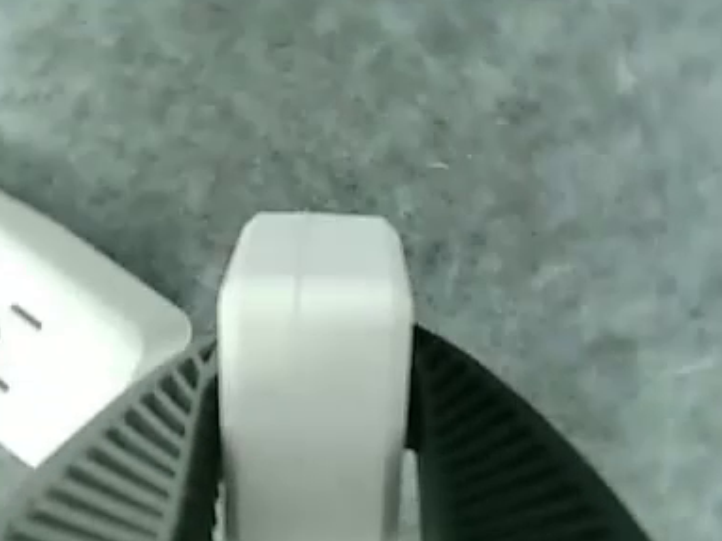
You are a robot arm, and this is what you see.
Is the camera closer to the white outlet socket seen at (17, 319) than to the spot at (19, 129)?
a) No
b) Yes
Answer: b)
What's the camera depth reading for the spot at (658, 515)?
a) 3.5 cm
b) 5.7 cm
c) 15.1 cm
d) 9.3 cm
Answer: c)
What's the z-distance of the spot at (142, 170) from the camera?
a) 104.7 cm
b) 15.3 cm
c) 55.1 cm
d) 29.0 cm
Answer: b)
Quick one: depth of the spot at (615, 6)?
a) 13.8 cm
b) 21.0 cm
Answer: a)
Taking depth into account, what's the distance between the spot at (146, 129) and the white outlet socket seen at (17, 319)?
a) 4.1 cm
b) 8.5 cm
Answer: a)
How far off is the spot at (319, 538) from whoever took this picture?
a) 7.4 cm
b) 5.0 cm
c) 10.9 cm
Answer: c)
